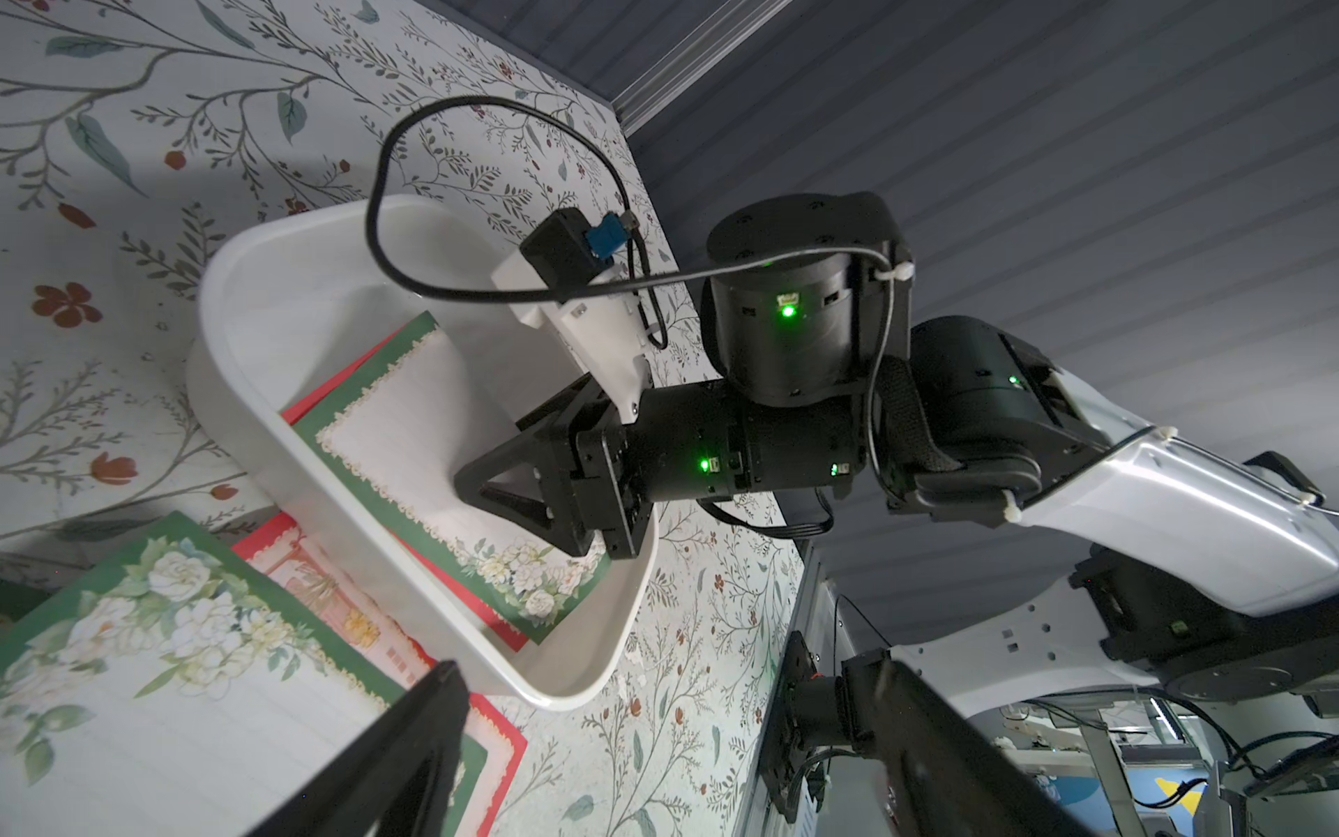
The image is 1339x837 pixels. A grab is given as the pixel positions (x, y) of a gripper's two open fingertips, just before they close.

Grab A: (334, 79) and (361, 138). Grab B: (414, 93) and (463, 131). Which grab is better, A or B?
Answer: B

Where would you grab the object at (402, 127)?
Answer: [[425, 92], [451, 133]]

